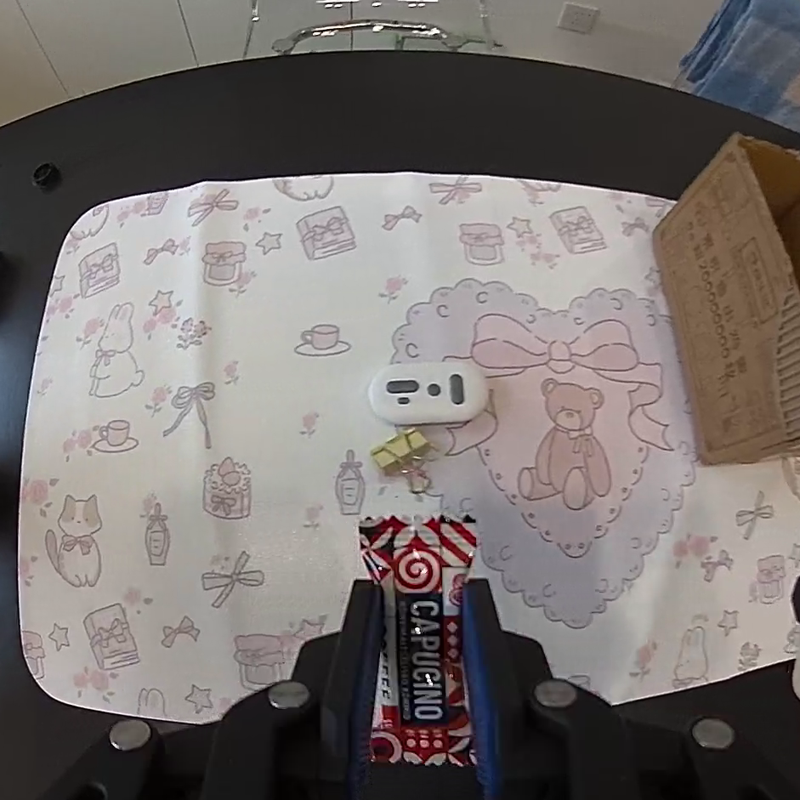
Moving your eyes downward from the top of the picture, which do you hit first: the red candy wrapper at (419, 563) or the white remote at (415, 394)?
Answer: the white remote
To get the red candy wrapper at (419, 563) sharp after focusing on the white remote at (415, 394), would the focus have to move farther out?
Answer: no
If the red candy wrapper at (419, 563) and the white remote at (415, 394) were towed in a line straight toward the camera, would the white remote at (415, 394) be in front?
Answer: no
